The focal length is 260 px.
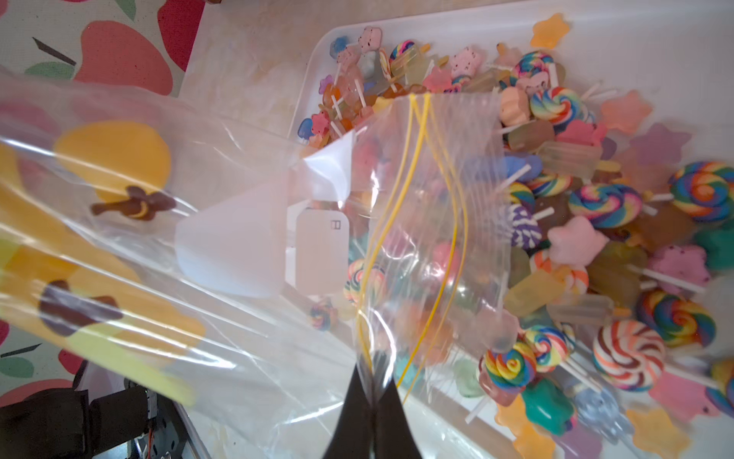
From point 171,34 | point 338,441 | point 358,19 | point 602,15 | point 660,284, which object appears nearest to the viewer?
point 338,441

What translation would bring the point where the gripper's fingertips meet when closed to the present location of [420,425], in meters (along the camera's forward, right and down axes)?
(0.093, 0.037, 0.088)

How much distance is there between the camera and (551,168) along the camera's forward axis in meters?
0.137

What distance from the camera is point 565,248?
0.123m

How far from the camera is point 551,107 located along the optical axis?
14.5 centimetres

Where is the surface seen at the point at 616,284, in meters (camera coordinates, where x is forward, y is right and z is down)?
(0.127, 0.123, 0.029)

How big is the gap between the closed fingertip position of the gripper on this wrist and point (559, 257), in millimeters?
103

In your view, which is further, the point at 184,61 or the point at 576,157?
the point at 184,61

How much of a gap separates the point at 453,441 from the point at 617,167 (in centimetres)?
18.4

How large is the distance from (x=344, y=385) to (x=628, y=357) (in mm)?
167

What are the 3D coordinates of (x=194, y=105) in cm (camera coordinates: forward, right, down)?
(45.4, -30.9, -19.1)

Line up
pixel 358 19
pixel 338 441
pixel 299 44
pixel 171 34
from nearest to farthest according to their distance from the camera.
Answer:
pixel 338 441
pixel 358 19
pixel 299 44
pixel 171 34

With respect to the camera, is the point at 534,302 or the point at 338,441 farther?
the point at 534,302

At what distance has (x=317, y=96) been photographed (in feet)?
0.948

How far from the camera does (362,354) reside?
0.289ft

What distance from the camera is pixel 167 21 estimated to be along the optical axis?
48.9 cm

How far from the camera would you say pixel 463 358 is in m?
0.158

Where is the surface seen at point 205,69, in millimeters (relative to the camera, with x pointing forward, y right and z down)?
(450, -288, -248)

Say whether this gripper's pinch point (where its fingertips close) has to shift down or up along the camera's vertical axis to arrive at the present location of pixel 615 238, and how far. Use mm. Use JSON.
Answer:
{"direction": "up", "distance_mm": 43}

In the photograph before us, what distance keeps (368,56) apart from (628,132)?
0.207 m

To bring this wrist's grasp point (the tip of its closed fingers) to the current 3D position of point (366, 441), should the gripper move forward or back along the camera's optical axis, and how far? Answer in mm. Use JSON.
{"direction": "back", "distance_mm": 35}

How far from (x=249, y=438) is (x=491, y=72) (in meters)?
0.374

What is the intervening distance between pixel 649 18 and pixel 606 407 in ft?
0.672

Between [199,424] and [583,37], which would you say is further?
[199,424]

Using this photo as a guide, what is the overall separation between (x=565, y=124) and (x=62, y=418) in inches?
22.57

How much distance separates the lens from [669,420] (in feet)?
0.410

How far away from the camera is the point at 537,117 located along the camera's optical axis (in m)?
0.148
